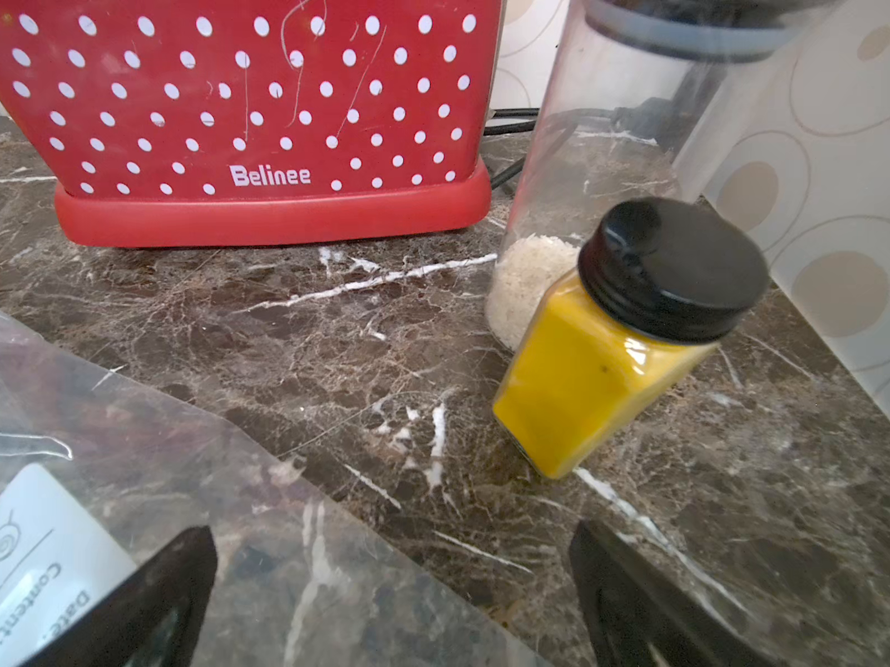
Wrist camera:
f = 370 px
Input: So how far away from us is the small yellow spice bottle in this picture? Tell me briefly.
Output: About 9.4 cm.
Input: Figure out the length of the small yellow spice bottle. Tell me briefly.
Output: close to 10.4 cm
